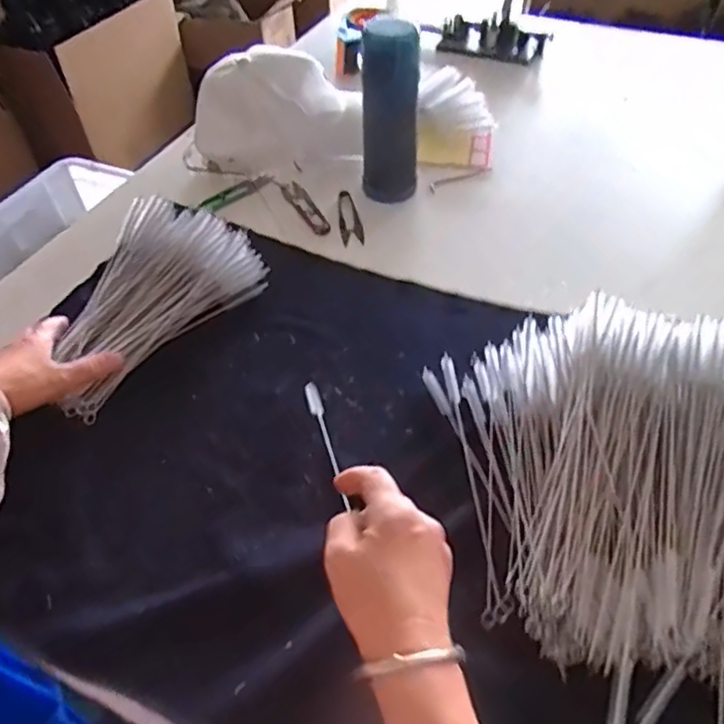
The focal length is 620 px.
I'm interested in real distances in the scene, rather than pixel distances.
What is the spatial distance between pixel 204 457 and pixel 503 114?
2.559 ft

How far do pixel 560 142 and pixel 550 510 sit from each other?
0.744 meters

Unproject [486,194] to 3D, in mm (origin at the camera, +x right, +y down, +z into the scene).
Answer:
(212, -285, 1056)

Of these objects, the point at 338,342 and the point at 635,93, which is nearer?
the point at 338,342

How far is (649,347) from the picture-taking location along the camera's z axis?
48.5cm

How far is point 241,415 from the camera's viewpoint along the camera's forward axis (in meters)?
0.568

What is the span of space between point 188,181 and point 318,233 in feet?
0.642

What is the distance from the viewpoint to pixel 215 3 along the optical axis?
2002 mm

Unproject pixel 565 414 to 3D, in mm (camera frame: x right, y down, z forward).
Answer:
(162, 42, 492)

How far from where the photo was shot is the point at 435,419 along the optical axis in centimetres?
55.4

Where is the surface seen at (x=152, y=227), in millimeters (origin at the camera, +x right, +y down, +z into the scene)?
(-230, -148, 684)

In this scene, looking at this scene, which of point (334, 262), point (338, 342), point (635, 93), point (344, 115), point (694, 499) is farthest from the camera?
point (635, 93)

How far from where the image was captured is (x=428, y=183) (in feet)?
2.612

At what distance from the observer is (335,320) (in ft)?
2.151

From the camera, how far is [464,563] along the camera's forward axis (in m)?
0.479

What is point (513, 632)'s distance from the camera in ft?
1.492

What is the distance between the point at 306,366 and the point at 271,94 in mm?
348

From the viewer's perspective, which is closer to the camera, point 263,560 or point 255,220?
point 263,560

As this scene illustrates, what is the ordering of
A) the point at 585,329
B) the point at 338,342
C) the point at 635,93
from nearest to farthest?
the point at 585,329 → the point at 338,342 → the point at 635,93

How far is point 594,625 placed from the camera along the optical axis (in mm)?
401

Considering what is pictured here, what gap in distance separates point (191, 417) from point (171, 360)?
0.074 meters

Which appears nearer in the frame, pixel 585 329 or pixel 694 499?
pixel 694 499

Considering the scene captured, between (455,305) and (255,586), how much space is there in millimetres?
343
